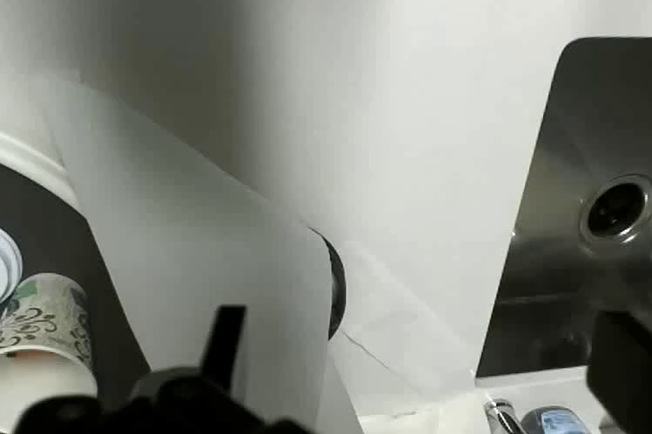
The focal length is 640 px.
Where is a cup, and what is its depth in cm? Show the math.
Location: (31, 367)
Opposite edges: (3, 432), (84, 293)
Size in the image = √((84 - 3)² + (432 - 293)²) = 161 px
True size ≈ 12.5 cm
Distance from the camera = focal length · true size / size in the image = 640 · 12.5 / 161 = 49.7 cm
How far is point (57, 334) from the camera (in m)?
0.465
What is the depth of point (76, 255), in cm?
53.7
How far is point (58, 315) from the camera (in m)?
0.487
